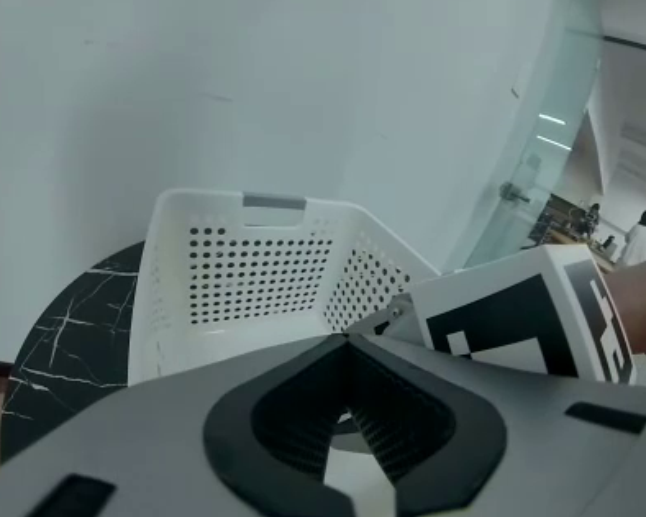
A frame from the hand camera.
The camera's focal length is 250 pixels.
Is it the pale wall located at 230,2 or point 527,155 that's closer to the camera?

The pale wall located at 230,2.

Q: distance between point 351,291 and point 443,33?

749 mm.

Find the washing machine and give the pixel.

Can't see any washing machine.

